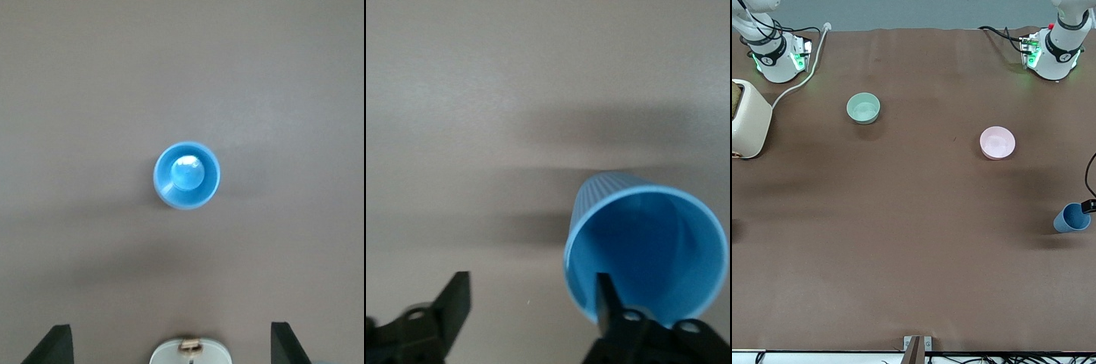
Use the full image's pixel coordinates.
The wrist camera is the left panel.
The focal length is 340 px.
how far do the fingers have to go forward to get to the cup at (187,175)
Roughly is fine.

37 centimeters

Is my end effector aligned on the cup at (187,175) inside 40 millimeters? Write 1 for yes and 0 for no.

0

